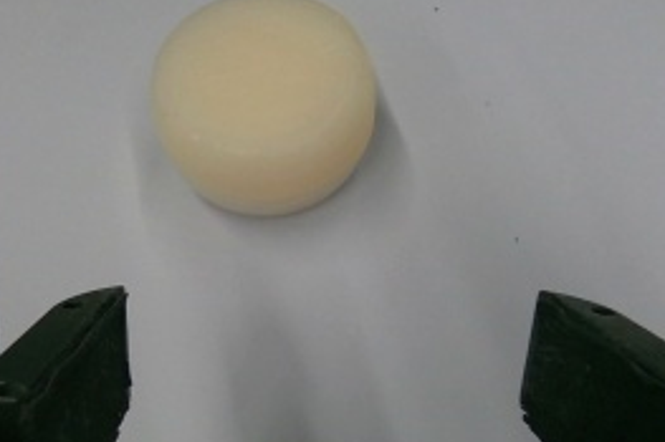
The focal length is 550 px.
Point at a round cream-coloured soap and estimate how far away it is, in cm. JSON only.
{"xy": [264, 71], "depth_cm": 14.8}
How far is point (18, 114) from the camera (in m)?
0.198
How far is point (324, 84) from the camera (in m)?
0.146
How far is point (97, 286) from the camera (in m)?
0.171
